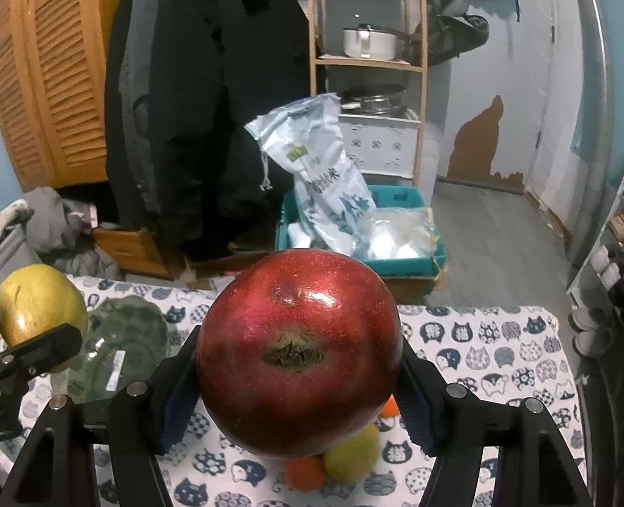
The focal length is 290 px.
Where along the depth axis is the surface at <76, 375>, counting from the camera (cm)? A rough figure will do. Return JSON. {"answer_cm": 34}
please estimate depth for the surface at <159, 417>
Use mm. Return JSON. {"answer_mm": 59}
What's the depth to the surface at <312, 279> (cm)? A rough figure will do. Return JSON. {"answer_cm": 8}
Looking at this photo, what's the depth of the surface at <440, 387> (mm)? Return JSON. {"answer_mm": 73}
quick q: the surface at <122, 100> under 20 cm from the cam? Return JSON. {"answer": false}
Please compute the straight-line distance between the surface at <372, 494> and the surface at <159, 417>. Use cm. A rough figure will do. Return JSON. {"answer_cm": 32}
